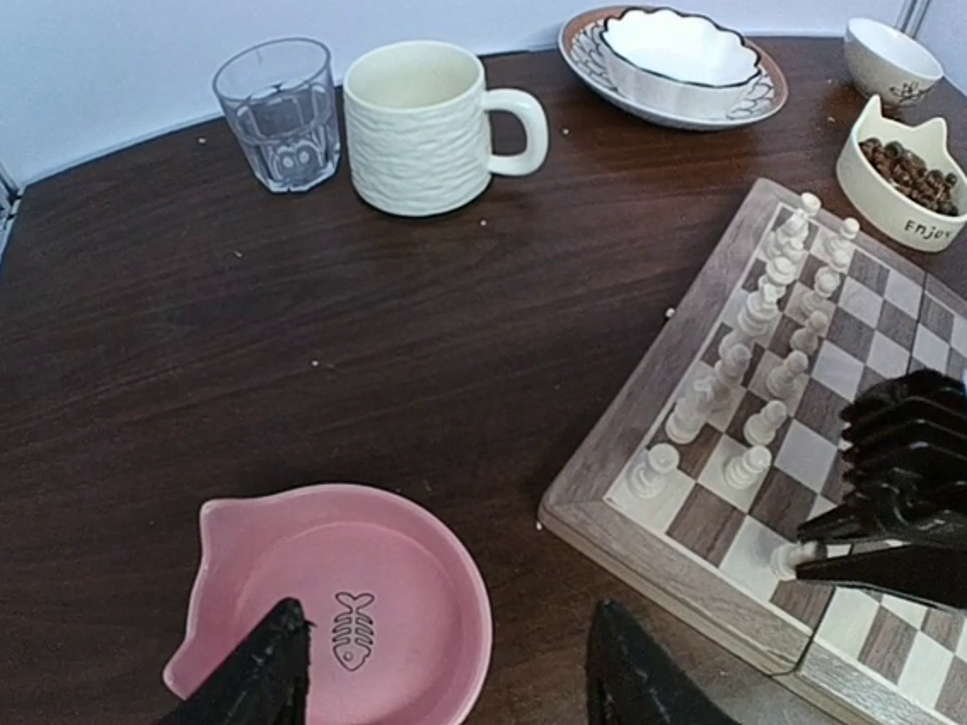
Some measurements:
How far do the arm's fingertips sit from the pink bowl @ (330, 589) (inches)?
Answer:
approx. 6.7 in
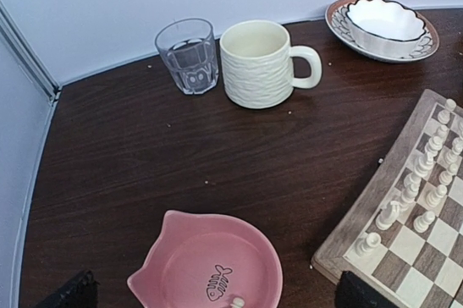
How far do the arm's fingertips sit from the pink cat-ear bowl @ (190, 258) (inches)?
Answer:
approx. 7.6 in
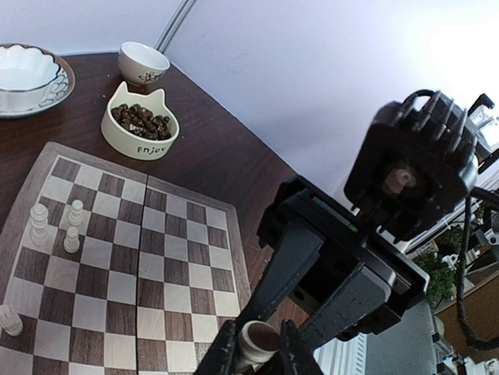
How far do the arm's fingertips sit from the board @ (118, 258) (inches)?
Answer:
approx. 7.7 in
